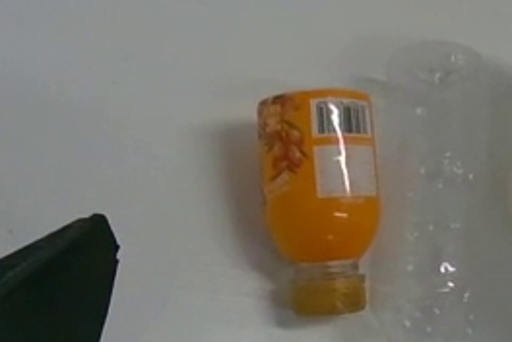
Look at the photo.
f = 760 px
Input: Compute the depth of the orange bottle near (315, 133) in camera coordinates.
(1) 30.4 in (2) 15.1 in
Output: 2
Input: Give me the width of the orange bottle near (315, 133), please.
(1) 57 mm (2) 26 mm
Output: 1
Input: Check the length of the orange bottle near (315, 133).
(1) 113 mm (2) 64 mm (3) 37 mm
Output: 1
